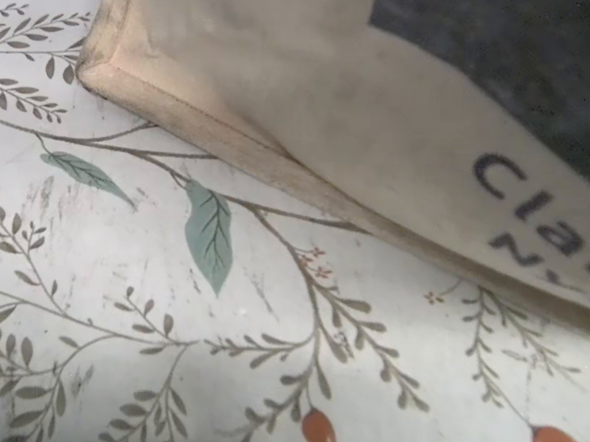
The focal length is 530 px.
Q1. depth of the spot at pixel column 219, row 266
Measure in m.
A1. 0.17 m

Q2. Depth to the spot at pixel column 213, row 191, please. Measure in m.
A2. 0.18 m

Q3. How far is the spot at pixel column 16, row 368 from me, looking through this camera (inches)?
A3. 5 in

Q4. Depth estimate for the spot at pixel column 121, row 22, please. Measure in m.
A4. 0.21 m

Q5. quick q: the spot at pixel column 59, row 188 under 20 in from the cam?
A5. yes

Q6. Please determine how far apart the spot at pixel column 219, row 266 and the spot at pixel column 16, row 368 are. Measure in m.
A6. 0.07 m

